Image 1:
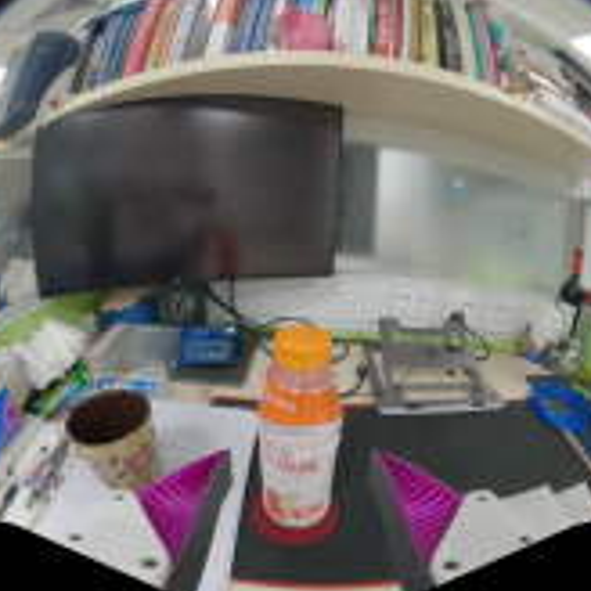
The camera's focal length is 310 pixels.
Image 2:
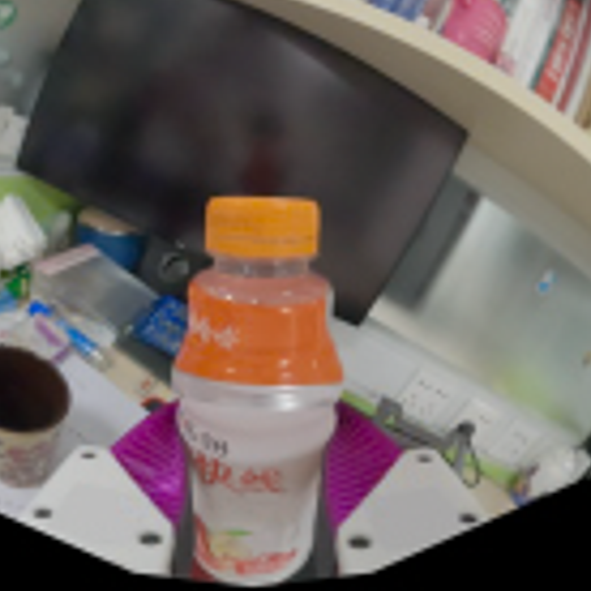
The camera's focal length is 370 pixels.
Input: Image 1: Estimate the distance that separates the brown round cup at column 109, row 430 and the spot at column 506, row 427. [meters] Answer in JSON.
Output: {"answer_m": 0.538}
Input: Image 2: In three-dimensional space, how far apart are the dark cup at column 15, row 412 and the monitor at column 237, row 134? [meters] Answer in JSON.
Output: {"answer_m": 0.392}
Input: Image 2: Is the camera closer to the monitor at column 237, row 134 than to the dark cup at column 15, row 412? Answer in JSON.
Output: {"answer": false}
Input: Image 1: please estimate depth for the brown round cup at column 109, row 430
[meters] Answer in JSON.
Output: {"answer_m": 0.269}
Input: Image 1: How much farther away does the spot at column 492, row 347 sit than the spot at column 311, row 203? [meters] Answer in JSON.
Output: {"answer_m": 0.106}
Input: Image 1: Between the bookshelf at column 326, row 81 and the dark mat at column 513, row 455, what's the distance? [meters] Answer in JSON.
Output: {"answer_m": 0.583}
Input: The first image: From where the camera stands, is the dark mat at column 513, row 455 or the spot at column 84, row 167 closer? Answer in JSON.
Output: {"answer": "dark mat at column 513, row 455"}
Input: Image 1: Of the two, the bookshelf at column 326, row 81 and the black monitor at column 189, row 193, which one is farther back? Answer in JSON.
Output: {"answer": "black monitor"}
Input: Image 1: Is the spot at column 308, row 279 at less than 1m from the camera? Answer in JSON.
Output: {"answer": true}
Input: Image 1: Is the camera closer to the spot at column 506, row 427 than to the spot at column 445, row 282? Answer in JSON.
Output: {"answer": true}
